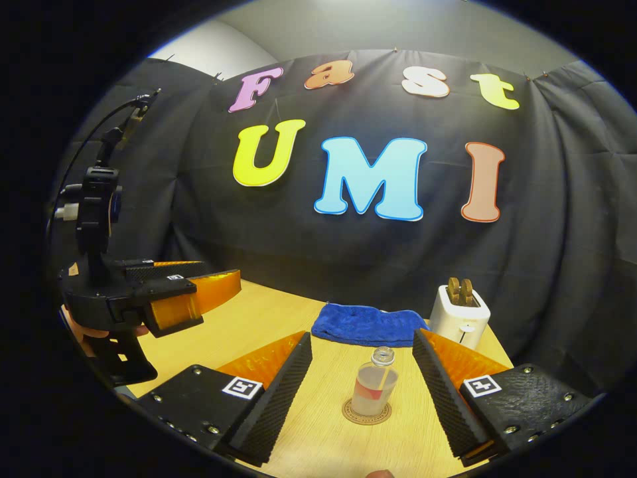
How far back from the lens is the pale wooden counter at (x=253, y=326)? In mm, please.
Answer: I'd estimate 530 millimeters.
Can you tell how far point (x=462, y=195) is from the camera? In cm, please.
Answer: 49.9 centimeters, roughly.
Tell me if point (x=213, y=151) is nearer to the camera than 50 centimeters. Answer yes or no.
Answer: No
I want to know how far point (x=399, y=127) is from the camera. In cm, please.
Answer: About 55.5 centimeters.
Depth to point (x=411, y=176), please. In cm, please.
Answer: Around 54.9 centimeters.
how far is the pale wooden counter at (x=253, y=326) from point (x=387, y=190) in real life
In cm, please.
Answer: The distance is about 58.9 centimeters.
